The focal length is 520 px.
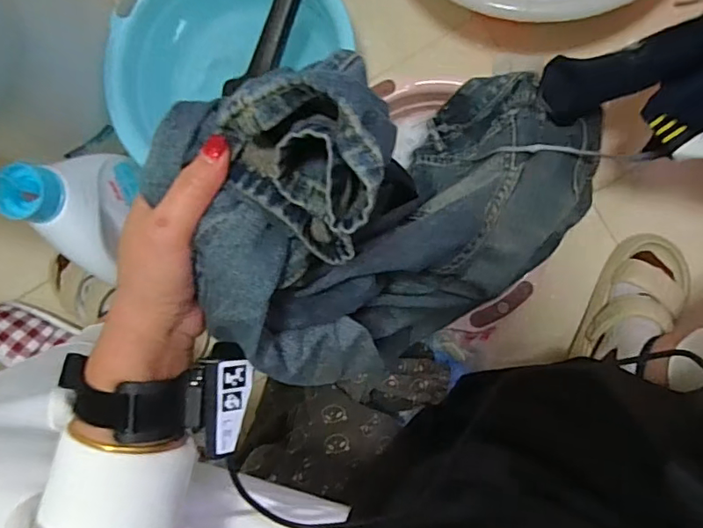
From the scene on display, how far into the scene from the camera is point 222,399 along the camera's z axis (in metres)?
0.33

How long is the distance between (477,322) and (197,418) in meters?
0.37

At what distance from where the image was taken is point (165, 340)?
1.011 ft

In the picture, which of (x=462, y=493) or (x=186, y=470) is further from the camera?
(x=462, y=493)

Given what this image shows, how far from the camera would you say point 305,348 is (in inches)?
14.48

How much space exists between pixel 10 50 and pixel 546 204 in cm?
57.0

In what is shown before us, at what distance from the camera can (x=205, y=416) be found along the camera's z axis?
32.9 cm

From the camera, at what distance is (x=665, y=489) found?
33.3cm

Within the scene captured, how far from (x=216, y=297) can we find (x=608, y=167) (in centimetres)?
55.0

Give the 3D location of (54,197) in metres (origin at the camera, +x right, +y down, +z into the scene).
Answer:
(-0.304, -0.068, 0.556)

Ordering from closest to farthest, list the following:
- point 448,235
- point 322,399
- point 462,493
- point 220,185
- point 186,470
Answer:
1. point 220,185
2. point 186,470
3. point 462,493
4. point 448,235
5. point 322,399

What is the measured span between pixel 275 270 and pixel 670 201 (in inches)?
22.42

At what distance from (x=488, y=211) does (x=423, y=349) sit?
0.27 m

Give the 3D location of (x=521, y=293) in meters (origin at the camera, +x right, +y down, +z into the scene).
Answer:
(0.197, 0.034, 0.597)

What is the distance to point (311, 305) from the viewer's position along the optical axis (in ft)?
1.20

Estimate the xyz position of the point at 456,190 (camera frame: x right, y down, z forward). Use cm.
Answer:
(11.0, -7.6, 54.0)

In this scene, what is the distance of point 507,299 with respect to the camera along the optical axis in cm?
60.0

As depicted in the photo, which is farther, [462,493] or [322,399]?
[322,399]

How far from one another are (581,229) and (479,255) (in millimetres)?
259

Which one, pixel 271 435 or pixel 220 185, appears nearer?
pixel 220 185

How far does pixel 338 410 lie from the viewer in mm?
617

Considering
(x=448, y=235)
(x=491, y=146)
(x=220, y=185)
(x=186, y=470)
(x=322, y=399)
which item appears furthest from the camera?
(x=322, y=399)

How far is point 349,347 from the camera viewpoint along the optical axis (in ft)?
1.30
